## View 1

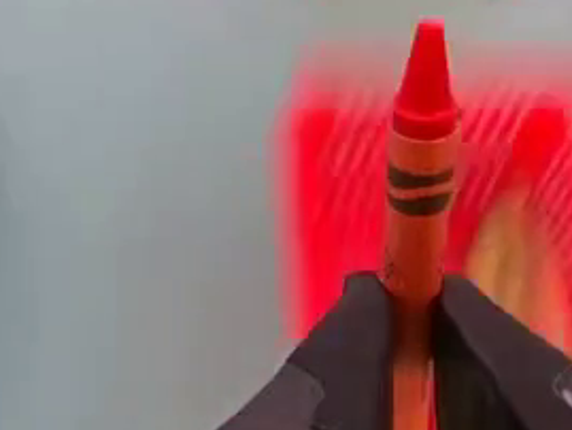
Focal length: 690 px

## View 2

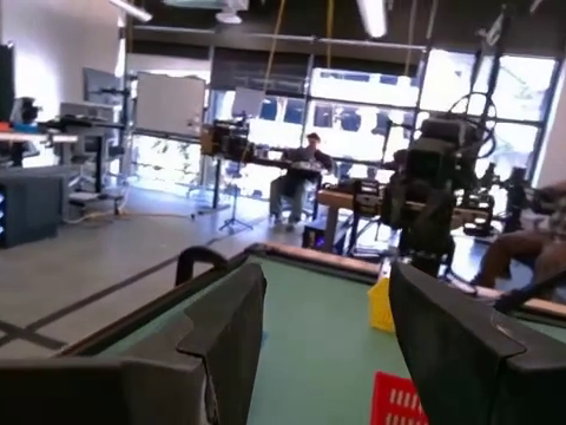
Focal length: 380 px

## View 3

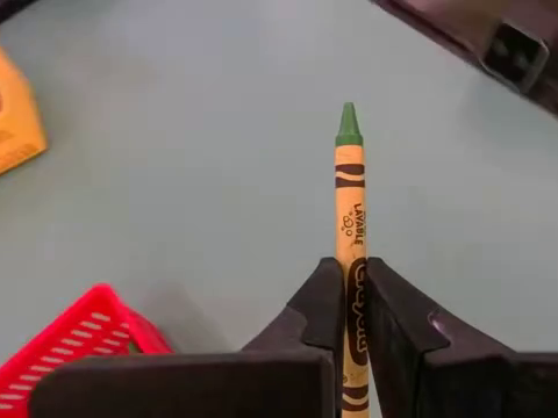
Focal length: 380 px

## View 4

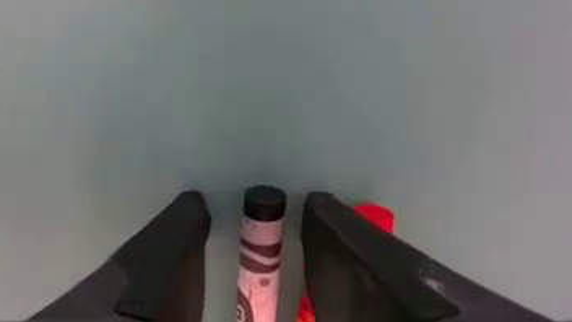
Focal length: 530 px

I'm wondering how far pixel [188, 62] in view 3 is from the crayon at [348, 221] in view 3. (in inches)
12.9

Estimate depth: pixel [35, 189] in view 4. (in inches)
4.2

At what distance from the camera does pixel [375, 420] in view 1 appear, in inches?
2.5

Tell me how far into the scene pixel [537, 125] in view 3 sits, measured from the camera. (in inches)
10.1

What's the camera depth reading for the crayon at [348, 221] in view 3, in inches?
3.7

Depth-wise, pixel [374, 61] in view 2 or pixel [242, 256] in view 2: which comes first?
pixel [242, 256] in view 2

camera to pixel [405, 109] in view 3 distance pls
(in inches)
11.5

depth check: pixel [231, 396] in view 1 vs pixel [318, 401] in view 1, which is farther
pixel [231, 396] in view 1

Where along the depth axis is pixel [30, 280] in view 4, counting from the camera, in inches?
4.5

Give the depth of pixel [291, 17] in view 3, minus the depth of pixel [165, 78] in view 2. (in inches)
-157.8

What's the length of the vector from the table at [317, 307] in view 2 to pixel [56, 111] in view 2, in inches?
158.4

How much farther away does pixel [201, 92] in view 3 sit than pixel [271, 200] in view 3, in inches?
2.4

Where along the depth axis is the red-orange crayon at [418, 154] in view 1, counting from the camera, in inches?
3.5

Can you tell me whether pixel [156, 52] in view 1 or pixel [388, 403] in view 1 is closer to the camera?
pixel [388, 403] in view 1

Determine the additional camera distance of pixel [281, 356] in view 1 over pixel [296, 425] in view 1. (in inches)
7.4

